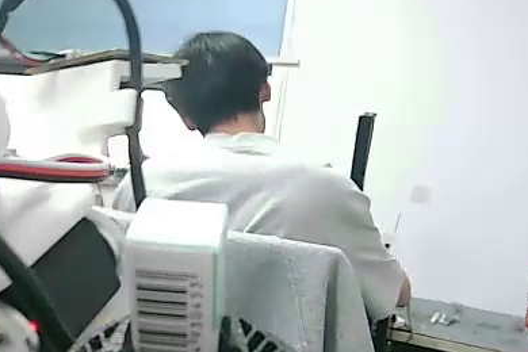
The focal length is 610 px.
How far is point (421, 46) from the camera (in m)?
1.967
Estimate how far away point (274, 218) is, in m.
0.829
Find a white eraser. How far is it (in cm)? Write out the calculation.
Pixel: (175, 238)
Opposite edges: (136, 346), (217, 348)
Size in the image = √((217 − 136)² + (348 − 346)²) = 81 px
True size ≈ 1.6 cm
Depth = focal length × true size ÷ size in the image = 610 × 1.6 ÷ 81 = 12.0 cm
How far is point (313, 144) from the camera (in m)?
2.138
